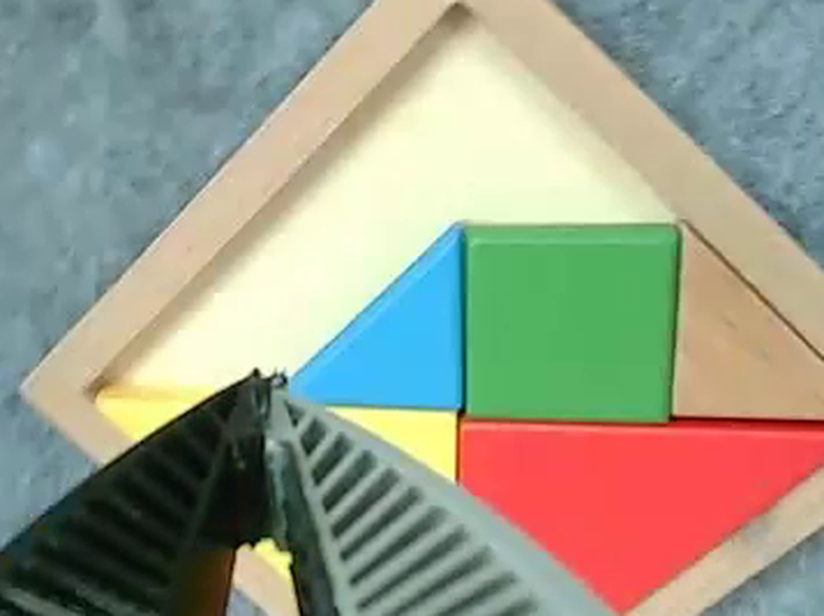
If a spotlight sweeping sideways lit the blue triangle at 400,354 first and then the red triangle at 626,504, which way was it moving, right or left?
right
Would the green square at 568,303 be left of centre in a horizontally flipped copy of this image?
yes
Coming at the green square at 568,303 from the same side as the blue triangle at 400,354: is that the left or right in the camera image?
left
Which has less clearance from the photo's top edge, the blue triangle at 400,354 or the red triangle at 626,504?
the blue triangle
